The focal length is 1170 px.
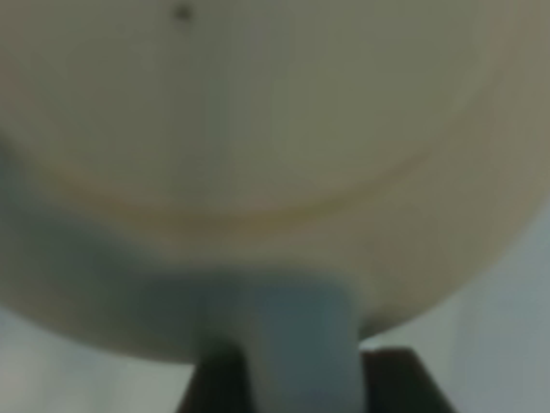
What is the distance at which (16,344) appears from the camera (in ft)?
0.754

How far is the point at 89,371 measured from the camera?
0.821 feet

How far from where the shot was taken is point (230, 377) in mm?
111

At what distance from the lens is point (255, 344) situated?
10.9 centimetres
